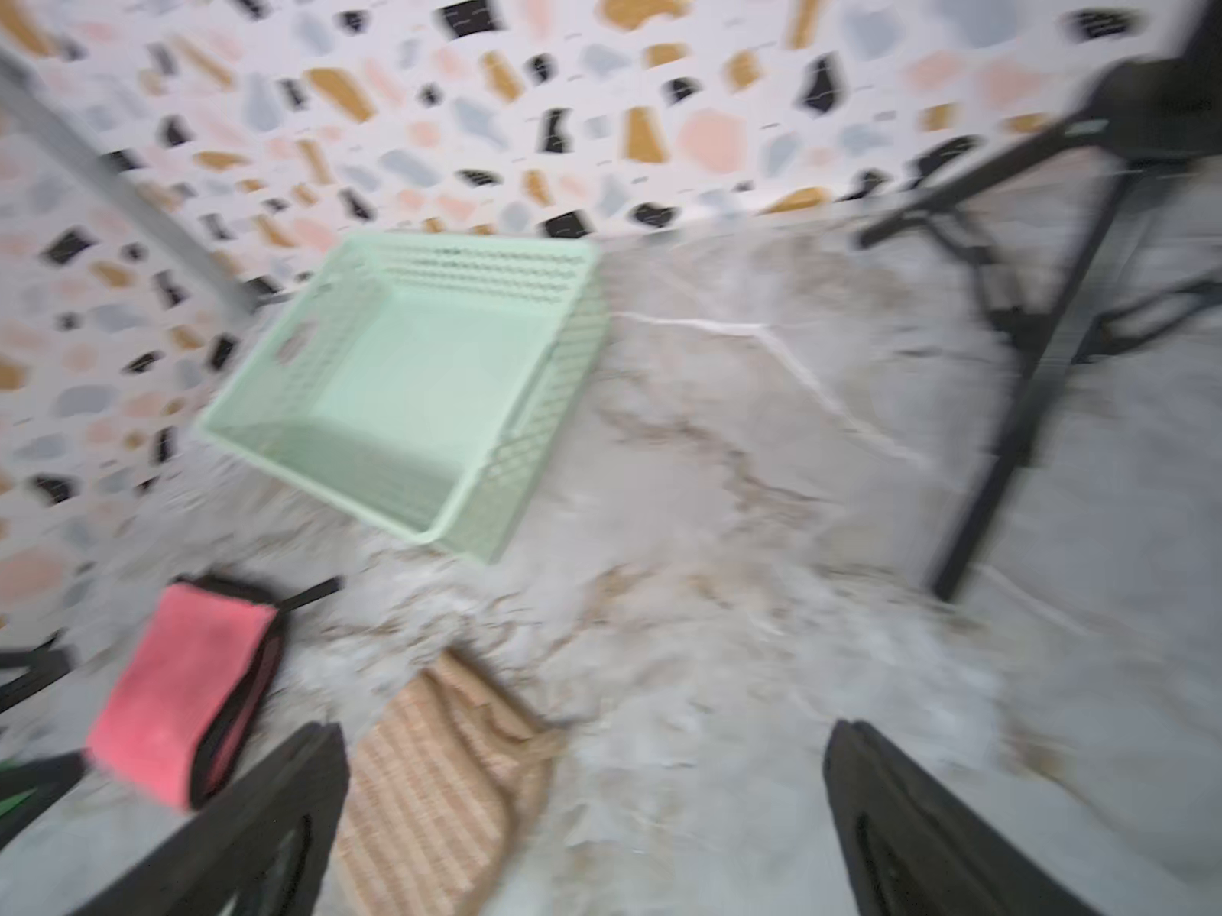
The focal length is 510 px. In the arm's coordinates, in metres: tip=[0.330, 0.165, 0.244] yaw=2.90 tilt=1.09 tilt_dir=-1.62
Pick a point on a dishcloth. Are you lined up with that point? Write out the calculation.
Dishcloth: pixel (439, 793)
Going straight down, the gripper lands at: (744, 801)
Error right in the image: about -0.188 m
Error up in the image: about 0.006 m
Image right, in the arm's axes = (cos(yaw), sin(yaw)) = (cos(2.90), sin(2.90)) = (-0.971, 0.239)
Image up, in the arm's axes = (-sin(yaw), cos(yaw)) = (-0.239, -0.971)
Move = error right * image right + error up * image up = -0.188 * (-0.971, 0.239) + 0.006 * (-0.239, -0.971) = (0.181, -0.051) m
Target = tip + move = (0.330, 0.165) + (0.181, -0.051) = (0.511, 0.114) m
Distance to move = sqrt(0.181^2 + (-0.051)^2) = 0.188 m
Lined up (within 0.02 m)? 0.188 >= 0.02, so no
